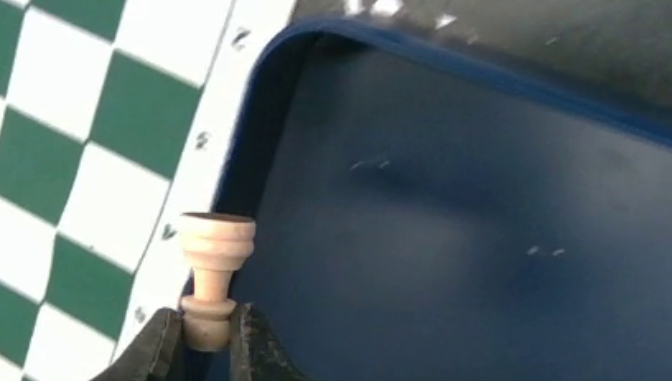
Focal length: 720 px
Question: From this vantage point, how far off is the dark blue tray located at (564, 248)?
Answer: Approximately 22.5 cm.

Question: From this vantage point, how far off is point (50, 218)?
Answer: Approximately 26.6 cm.

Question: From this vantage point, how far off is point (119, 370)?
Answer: Approximately 10.1 cm.

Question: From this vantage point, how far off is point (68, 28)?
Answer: Approximately 24.6 cm.

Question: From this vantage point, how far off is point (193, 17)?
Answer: Approximately 23.5 cm.

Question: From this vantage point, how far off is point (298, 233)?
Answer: Approximately 24.4 cm.

